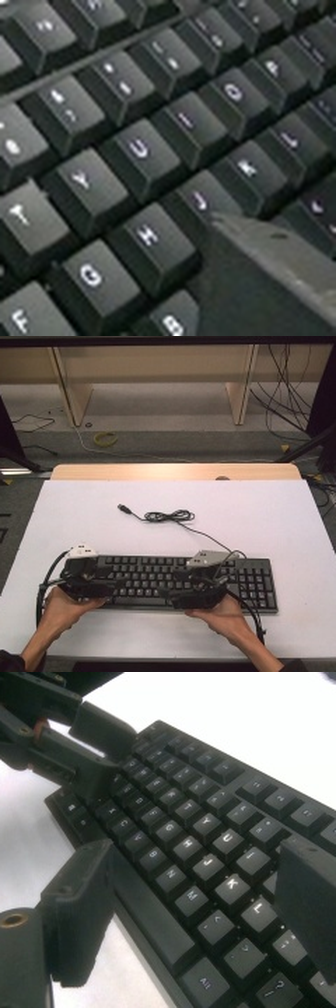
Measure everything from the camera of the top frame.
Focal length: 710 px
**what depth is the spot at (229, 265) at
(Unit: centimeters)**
About 9.9 centimeters.

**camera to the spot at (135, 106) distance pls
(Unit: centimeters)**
About 18.4 centimeters.

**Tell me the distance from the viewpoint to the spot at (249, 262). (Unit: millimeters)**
About 95 millimeters.

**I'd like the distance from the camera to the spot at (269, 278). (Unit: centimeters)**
About 9.1 centimeters.

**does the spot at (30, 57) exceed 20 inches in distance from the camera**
Nope.

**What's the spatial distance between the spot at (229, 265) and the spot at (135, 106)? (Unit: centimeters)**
About 9.1 centimeters.

